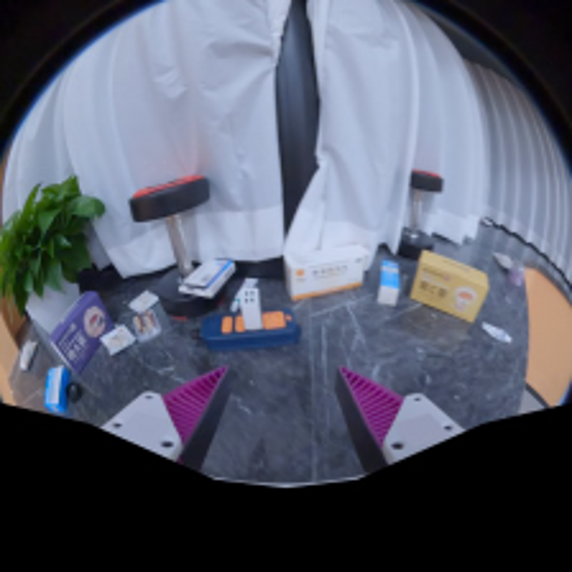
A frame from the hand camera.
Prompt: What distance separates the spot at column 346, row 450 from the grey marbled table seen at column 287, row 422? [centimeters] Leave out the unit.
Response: 8.6

